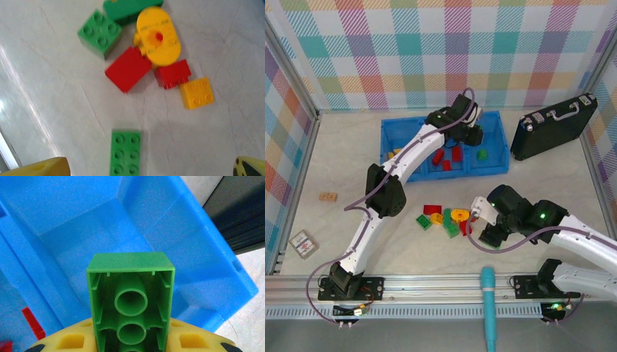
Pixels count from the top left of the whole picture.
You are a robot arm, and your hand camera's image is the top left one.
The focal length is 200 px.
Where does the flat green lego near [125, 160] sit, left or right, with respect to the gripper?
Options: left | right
left
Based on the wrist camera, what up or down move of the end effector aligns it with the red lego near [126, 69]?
up 0.7 cm
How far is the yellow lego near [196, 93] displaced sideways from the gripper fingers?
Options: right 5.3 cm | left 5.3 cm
right 5.3 cm
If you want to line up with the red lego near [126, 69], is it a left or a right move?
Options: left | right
left
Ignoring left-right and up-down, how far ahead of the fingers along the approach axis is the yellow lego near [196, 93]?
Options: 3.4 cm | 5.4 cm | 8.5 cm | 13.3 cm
13.3 cm
